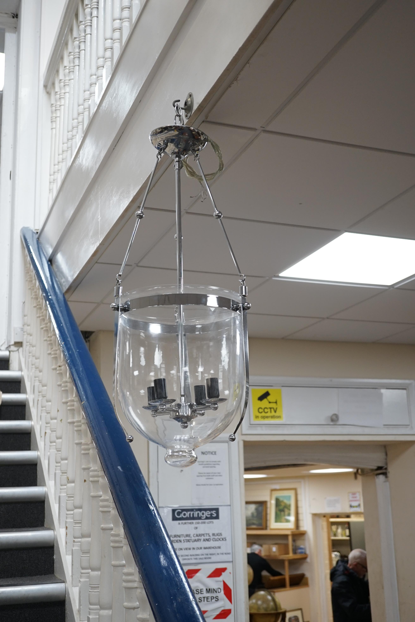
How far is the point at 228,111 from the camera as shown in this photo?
5.33 feet

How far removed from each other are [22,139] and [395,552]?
12.5 feet

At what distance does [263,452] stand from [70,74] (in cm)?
273

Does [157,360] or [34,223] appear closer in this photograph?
[157,360]

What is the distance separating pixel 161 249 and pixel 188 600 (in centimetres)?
157

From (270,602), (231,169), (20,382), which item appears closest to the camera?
(231,169)

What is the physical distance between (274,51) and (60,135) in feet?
7.84

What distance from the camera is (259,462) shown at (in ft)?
14.1

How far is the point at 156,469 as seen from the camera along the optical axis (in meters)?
3.73

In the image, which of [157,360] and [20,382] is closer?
[157,360]

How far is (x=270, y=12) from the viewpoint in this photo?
129 centimetres

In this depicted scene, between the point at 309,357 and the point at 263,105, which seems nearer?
the point at 263,105

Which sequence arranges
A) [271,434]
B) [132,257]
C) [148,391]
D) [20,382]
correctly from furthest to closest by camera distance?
[271,434]
[20,382]
[132,257]
[148,391]

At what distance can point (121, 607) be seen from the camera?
1603 millimetres

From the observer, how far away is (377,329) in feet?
12.9

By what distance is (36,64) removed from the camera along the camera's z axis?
419cm

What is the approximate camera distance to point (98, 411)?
1.87 meters

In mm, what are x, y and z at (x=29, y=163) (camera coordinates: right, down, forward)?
(-1157, -962, 3982)

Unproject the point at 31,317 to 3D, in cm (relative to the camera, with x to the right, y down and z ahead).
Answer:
(-96, 4, 336)

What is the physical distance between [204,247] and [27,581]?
4.64 ft

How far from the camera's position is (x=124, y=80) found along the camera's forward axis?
220 cm

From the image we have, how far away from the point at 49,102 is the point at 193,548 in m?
2.93

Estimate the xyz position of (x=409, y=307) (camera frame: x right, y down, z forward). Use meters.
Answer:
(1.12, -0.02, 3.40)
